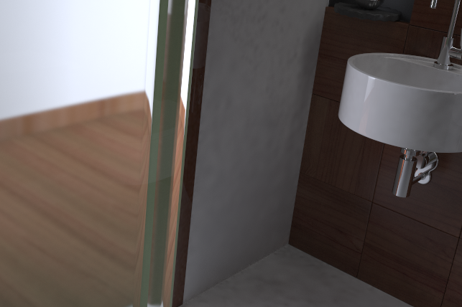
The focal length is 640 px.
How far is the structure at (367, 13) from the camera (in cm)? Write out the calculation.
Opposite edges: (334, 9), (400, 15)
True size ≈ 22.3 cm
Size in pixels = √((400 − 334)² + (15 − 9)²) = 66 px
Depth = focal length × true size / size in pixels = 640 × 22.3 / 66 = 216.2 cm
